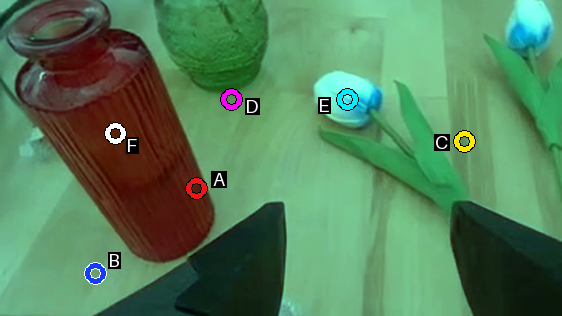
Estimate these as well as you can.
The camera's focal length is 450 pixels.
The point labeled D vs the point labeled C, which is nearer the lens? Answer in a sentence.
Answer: Measured from the camera, the closer of the point labeled D and the point labeled C is the point labeled C.
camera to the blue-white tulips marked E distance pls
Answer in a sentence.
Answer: The z-distance from the camera to the blue-white tulips marked E is 0.287 metres.
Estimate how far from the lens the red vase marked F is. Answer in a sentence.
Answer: The photo places the red vase marked F at a depth of 0.184 metres.
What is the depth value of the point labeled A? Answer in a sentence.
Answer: The depth at the point labeled A is 0.239 metres.
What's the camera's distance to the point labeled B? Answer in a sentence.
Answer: In camera coordinates, the point labeled B has a depth of 0.254 metres.
